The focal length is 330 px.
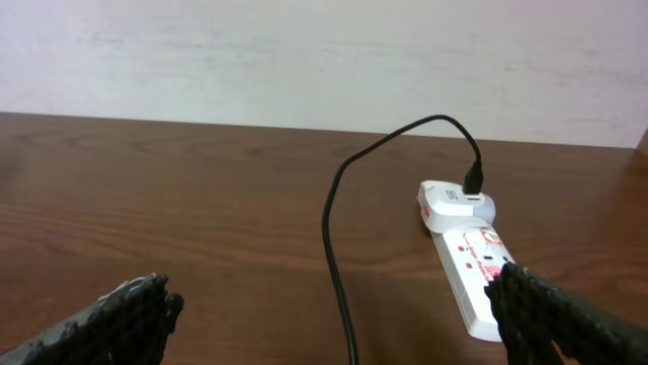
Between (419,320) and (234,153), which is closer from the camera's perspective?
(419,320)

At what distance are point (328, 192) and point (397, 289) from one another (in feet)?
0.559

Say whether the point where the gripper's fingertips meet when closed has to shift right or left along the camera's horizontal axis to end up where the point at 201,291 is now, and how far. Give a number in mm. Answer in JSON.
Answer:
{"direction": "left", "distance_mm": 107}

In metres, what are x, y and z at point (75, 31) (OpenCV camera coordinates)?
(-0.412, -0.250, 0.546)

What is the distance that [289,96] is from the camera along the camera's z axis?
0.585 metres

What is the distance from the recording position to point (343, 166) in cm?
49.3

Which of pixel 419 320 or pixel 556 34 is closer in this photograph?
pixel 419 320

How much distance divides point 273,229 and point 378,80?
336mm

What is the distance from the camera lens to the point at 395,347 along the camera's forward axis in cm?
25.5

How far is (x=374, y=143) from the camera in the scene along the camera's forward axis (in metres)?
0.570

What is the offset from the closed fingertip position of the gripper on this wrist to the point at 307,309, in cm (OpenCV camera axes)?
(-1.2, 7.6, 18.7)

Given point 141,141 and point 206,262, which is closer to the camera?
point 206,262

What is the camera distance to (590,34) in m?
0.514

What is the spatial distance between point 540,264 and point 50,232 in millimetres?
522

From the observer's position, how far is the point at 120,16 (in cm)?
52.9

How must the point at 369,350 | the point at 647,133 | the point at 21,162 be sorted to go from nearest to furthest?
the point at 369,350 < the point at 21,162 < the point at 647,133

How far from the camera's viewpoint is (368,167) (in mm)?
499

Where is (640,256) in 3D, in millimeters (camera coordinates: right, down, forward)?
(347, 81, 354)

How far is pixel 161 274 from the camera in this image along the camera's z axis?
309 mm

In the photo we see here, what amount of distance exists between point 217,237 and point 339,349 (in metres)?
0.177

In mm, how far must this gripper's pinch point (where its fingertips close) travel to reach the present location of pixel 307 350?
182

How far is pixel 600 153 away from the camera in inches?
22.77

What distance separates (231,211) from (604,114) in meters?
0.657

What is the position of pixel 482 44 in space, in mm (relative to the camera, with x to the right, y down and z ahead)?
(262, -222, 529)

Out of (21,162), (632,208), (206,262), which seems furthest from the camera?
(21,162)

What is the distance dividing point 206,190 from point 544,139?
1.974 feet

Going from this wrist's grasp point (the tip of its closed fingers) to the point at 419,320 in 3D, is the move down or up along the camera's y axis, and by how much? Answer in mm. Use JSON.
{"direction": "down", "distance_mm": 83}
